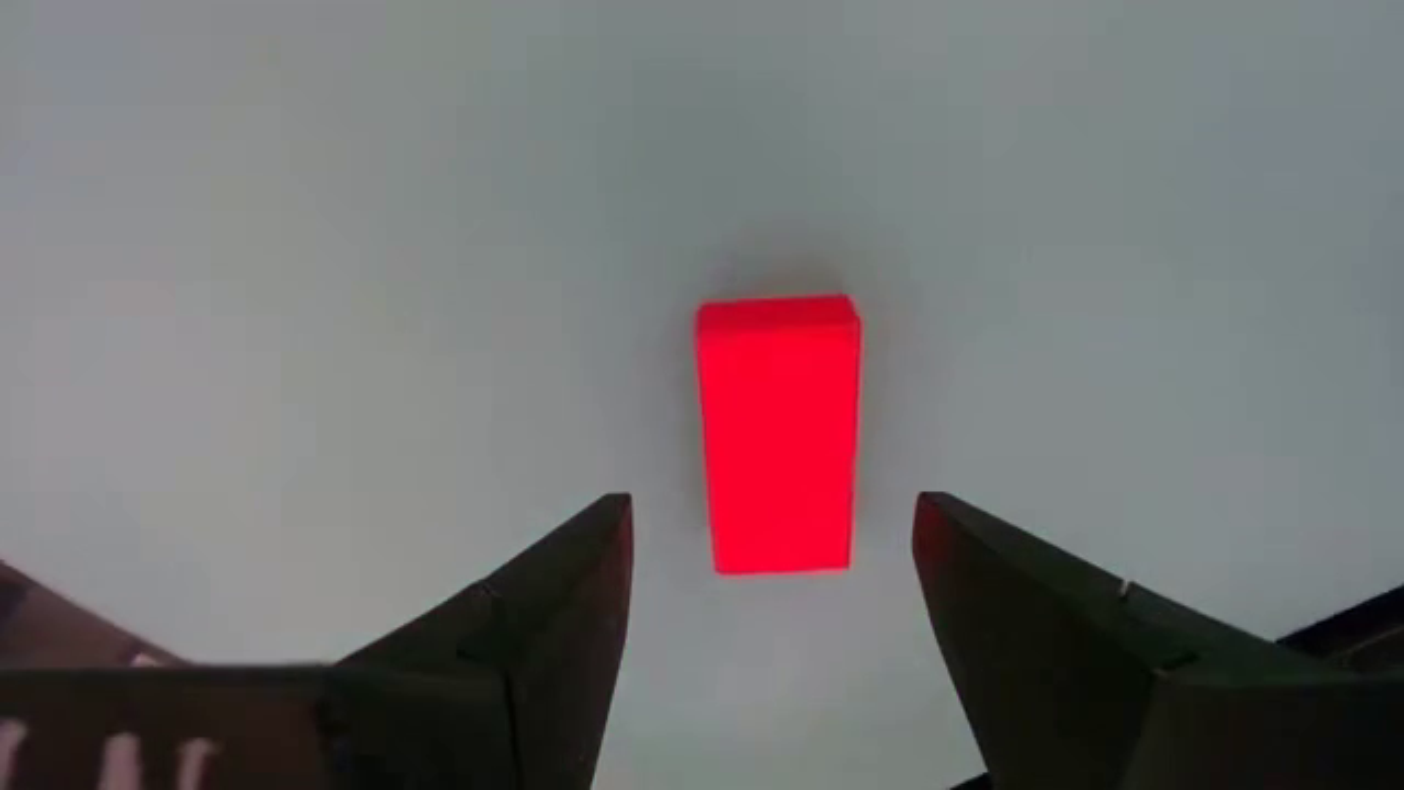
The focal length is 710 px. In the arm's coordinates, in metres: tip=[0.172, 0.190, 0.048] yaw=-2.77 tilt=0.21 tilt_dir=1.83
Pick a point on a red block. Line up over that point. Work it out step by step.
Red block: at (777, 343)
Where the gripper would land: (764, 406)
Error right in the picture ≈ 0.002 m
Error up in the picture ≈ 0.012 m
Picture right, in the arm's axes = (cos(yaw), sin(yaw)) = (cos(-2.77), sin(-2.77)) = (-0.932, -0.363)
Picture up, in the arm's axes = (-sin(yaw), cos(yaw)) = (0.363, -0.932)
Move = error right × picture right + error up × picture up = 0.002 × (-0.932, -0.363) + 0.012 × (0.363, -0.932) = (0.002, -0.012) m
Goal = tip + move = (0.172, 0.190) + (0.002, -0.012) = (0.174, 0.178) m
Distance to move = √(0.002² + (-0.012)²) = 0.012 m
Already lined up (within 0.02 m)? 0.012 < 0.02, so yes
